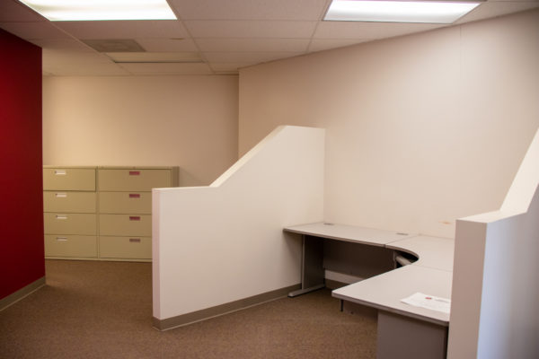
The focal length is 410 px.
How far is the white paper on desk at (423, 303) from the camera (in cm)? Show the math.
Edge pixels: (401, 299), (449, 310)
Real span ~ 22.1 cm
Span in the image = sqrt((449 - 401)**2 + (310 - 299)**2) = 49 px
Depth = focal length * real span / span in the image = 410 * 22.1 / 49 = 184.9 cm
